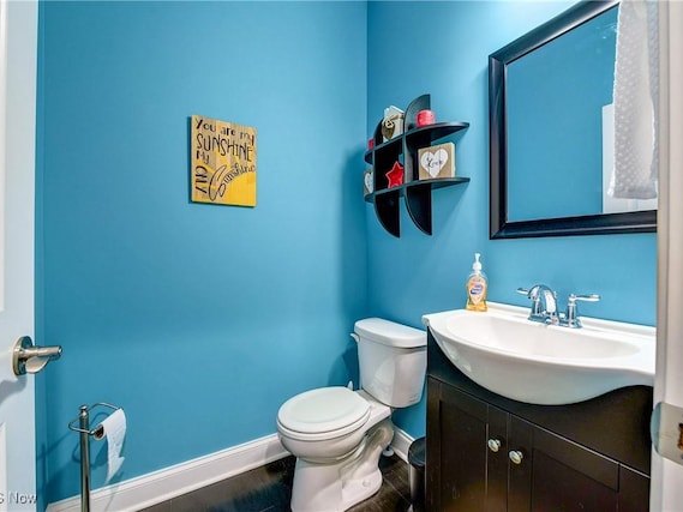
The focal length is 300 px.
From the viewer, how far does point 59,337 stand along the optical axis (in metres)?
1.21

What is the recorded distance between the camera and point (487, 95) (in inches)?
46.7

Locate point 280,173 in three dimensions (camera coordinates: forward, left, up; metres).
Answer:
(1.62, 0.32, 0.44)

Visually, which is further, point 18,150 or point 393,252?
point 393,252

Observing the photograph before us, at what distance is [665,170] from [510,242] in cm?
88

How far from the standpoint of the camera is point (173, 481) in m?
1.39

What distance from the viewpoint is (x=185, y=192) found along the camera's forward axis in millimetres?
1410

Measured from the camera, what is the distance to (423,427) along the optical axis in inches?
58.4

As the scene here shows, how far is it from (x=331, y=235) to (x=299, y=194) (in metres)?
0.29

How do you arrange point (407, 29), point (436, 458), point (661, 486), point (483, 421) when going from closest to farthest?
point (661, 486)
point (483, 421)
point (436, 458)
point (407, 29)

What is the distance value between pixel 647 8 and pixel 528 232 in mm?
689

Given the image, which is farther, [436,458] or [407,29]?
[407,29]

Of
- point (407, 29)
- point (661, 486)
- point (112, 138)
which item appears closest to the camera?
point (661, 486)

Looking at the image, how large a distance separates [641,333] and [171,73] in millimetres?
1939

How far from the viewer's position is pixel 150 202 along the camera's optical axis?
1348 millimetres

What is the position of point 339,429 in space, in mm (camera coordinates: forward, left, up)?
(1182, 7, -676)

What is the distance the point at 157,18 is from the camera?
1.34 m

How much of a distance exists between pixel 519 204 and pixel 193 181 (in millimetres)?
1368

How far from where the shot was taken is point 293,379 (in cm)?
166

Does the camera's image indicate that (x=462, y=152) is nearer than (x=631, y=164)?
No

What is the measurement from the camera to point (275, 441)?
5.28 feet

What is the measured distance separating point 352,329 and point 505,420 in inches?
45.2

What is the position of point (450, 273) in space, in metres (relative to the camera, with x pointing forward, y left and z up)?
(1.36, -0.50, -0.08)
